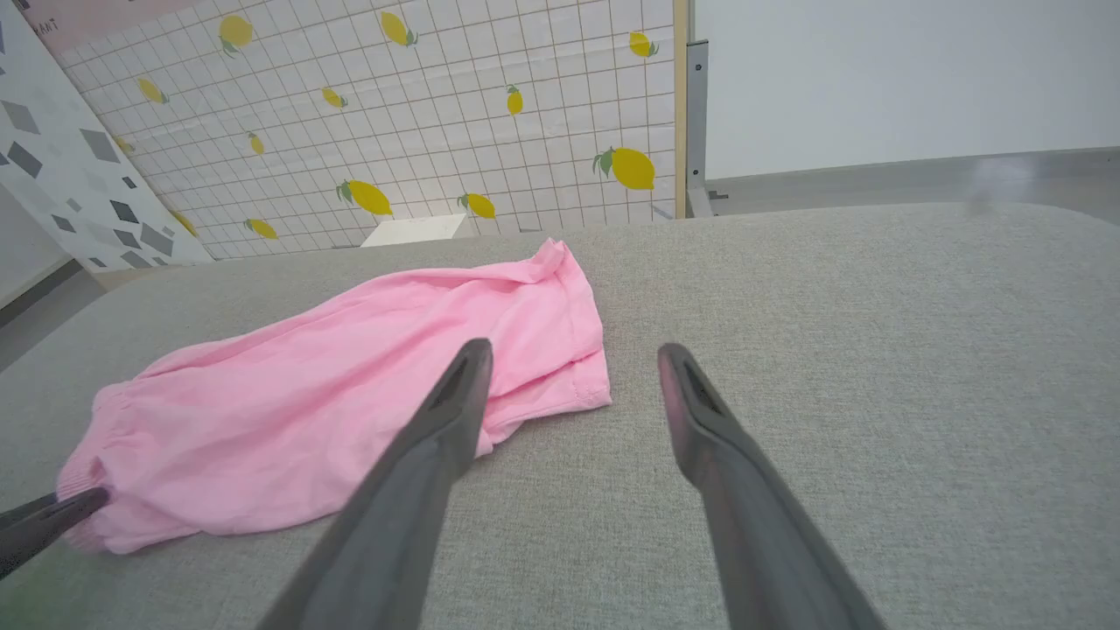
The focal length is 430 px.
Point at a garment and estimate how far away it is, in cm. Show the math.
Position in the image: (231, 447)
Edge pixels: (104, 486), (595, 307)
Apparent size = √((595 − 104)² + (486 − 307)²) = 523 px
True size ≈ 29.2 cm
Distance = focal length × true size ÷ apparent size = 430 × 29.2 ÷ 523 = 24.0 cm
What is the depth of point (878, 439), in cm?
19.8
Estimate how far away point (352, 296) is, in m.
0.325
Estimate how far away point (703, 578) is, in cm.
17.0
